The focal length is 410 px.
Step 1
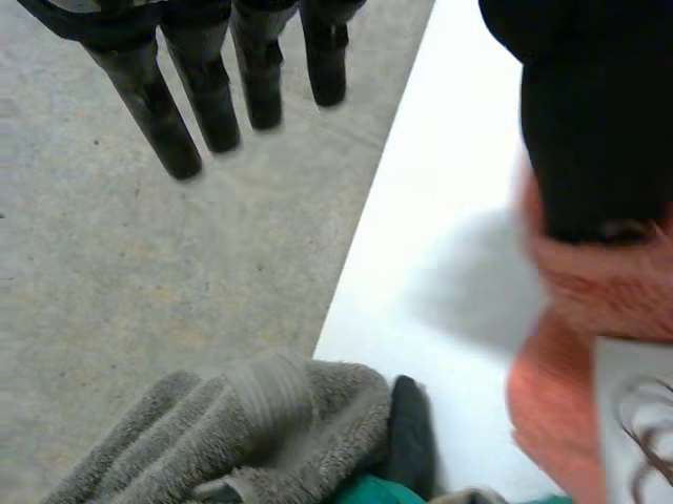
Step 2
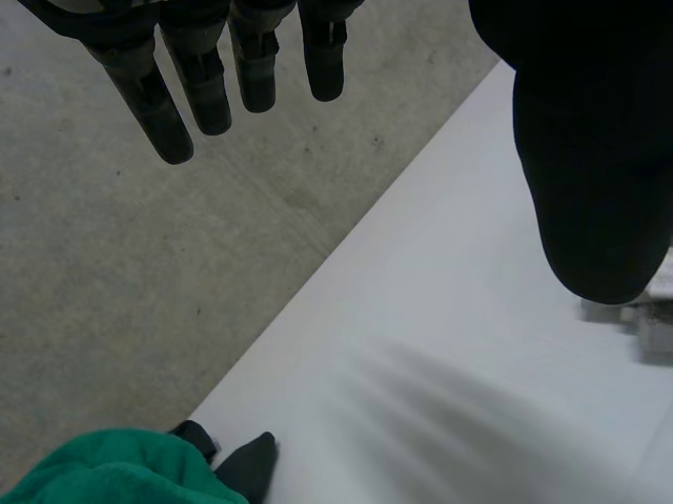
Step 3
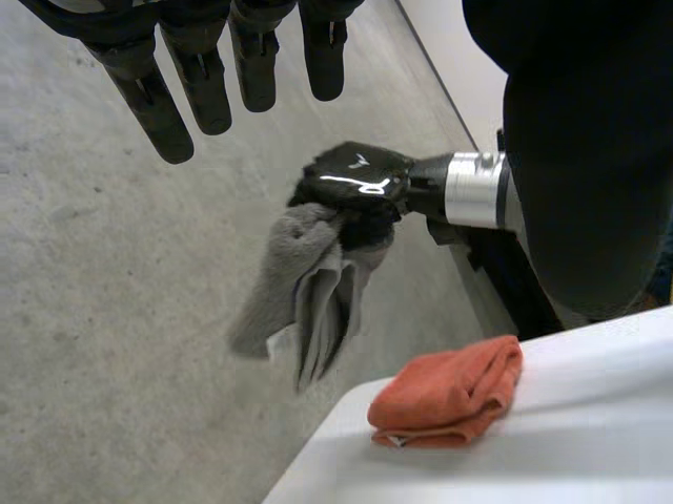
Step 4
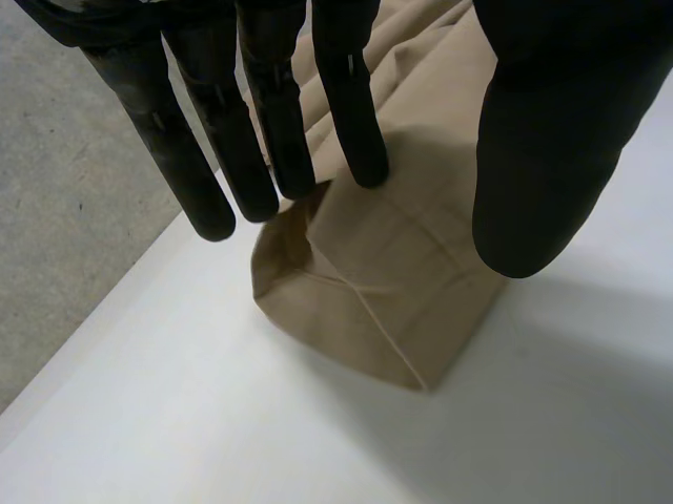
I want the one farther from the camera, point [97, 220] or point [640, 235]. The more distant is point [97, 220].
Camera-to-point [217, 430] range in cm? Somewhere near 20.0cm.
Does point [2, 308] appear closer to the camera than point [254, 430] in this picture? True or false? False.
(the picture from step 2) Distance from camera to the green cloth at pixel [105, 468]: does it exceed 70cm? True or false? False.
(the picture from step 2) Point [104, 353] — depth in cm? About 58.0cm from the camera.
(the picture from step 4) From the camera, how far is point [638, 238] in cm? Somewhere near 16.7cm.
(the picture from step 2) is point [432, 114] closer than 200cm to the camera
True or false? True.
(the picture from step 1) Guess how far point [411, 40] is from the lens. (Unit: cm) Close to 55.5cm.
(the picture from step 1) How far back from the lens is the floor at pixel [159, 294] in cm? Somewhere near 47.7cm.
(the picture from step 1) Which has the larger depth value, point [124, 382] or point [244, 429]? Farther: point [124, 382]
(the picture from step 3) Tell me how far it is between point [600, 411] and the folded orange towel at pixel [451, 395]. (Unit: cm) Best guess: 17.0cm.
